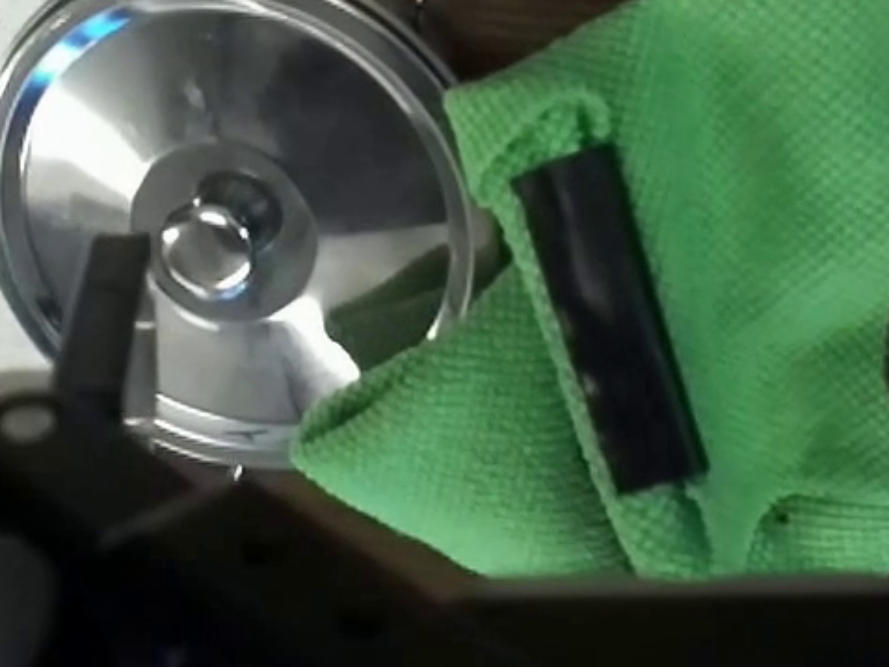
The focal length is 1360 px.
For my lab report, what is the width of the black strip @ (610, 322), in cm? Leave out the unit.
1.6
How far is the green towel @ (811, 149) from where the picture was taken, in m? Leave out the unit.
0.209
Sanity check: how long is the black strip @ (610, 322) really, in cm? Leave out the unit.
5.5
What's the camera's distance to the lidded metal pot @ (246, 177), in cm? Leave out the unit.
26.3
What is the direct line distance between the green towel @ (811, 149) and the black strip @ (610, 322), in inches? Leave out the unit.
1.6
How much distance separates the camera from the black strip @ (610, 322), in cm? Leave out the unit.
21.3
